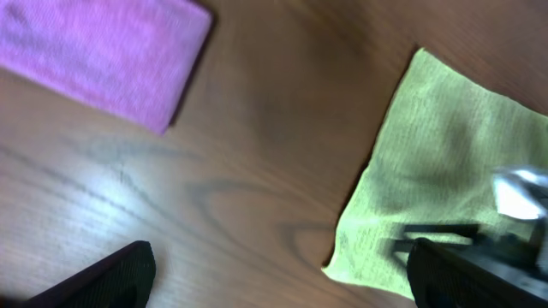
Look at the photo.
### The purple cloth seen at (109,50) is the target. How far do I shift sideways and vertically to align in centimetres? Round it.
Move 14 cm left and 5 cm up to align with the purple cloth seen at (109,50).

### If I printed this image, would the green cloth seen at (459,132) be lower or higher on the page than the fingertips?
In the image, the green cloth seen at (459,132) appears higher than the fingertips.

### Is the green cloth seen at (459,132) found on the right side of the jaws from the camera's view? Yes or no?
Yes.

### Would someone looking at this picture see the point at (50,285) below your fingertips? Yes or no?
Yes.

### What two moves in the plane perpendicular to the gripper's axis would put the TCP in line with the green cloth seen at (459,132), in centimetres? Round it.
The alignment correction needed for the green cloth seen at (459,132) in gripper coordinates is 24 cm right and 6 cm down.

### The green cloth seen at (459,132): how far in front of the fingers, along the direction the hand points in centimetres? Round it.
That'd be 27 cm.

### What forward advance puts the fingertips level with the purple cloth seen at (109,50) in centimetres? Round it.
Roughly 18 cm ahead of the tips.

